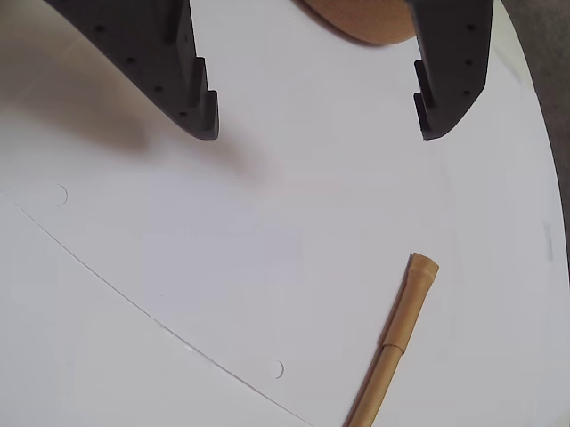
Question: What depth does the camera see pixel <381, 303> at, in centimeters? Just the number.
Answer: 19.6

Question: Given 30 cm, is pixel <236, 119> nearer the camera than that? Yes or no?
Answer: yes

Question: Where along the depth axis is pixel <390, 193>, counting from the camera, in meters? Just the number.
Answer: 0.224

